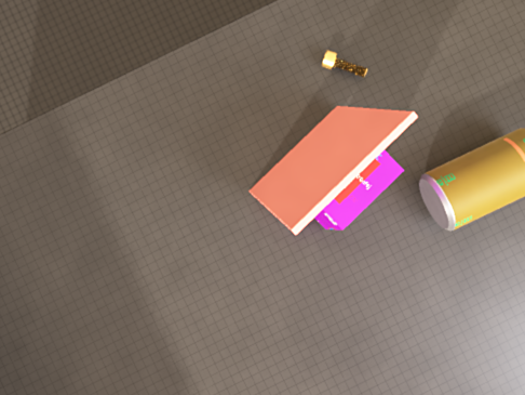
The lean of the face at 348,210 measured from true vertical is 90°.
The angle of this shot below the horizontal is 87°.
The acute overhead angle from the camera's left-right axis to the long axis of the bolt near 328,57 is 20°.
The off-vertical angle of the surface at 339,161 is 19°.
